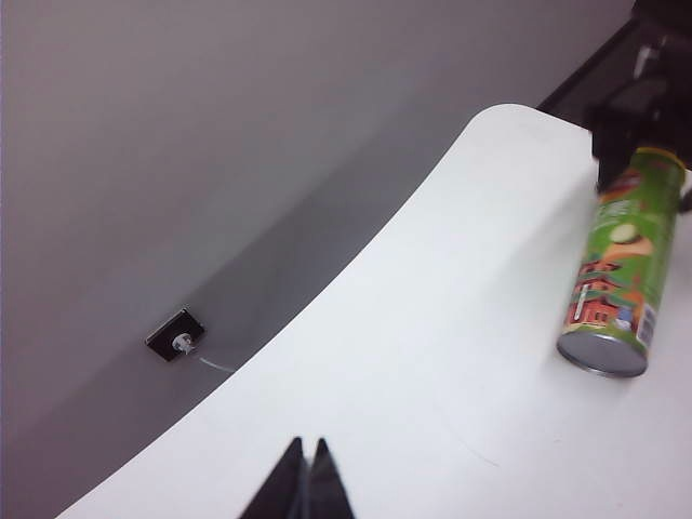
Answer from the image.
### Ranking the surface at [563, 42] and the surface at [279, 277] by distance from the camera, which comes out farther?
the surface at [563, 42]

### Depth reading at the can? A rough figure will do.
40cm

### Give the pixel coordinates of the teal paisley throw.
I can't see the teal paisley throw here.

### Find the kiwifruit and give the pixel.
The camera can't see the kiwifruit from here.

